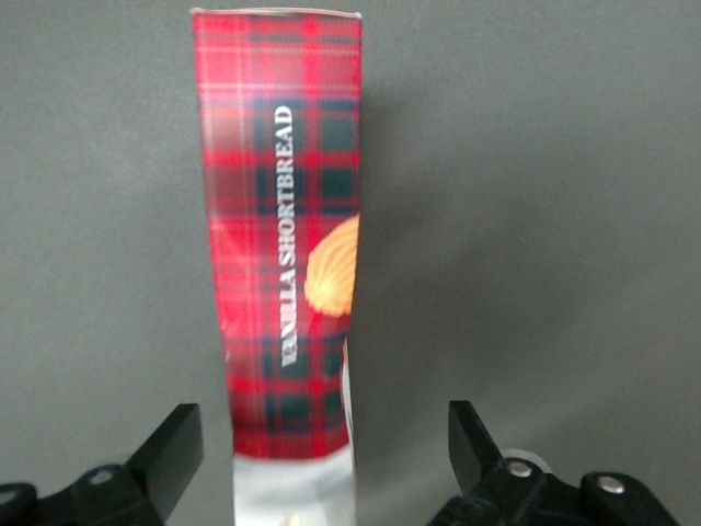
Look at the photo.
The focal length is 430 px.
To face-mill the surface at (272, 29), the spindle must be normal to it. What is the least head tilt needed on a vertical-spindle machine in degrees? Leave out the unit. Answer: 2
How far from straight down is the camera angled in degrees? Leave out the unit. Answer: 14
